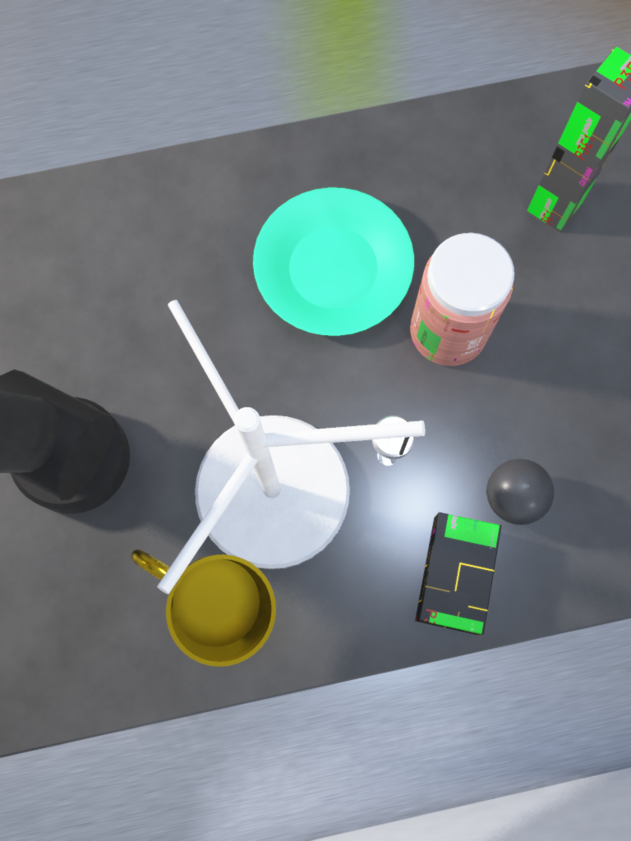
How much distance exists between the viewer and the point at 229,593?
0.661 m

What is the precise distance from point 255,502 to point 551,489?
0.831 ft

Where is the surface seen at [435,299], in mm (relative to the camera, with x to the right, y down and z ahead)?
(96, -97, 679)

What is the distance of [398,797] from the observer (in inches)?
54.01

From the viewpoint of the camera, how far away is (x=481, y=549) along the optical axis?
711 mm

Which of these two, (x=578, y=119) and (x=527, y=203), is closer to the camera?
(x=578, y=119)

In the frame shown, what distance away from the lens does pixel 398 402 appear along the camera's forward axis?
78.1 centimetres

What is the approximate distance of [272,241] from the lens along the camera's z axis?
807 mm

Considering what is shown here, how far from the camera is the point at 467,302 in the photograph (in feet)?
2.166

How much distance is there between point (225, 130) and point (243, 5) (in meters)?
0.296

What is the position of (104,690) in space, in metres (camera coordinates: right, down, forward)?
(-0.179, 0.229, 0.720)

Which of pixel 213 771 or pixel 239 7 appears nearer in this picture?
pixel 213 771

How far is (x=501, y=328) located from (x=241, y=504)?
29.3cm

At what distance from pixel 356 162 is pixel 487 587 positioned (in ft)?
1.418

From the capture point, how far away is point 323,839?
1.345 metres

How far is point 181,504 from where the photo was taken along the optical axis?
759mm

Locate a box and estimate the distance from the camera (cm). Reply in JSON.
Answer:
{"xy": [458, 573], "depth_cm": 70.6}

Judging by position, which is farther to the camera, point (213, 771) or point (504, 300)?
point (213, 771)
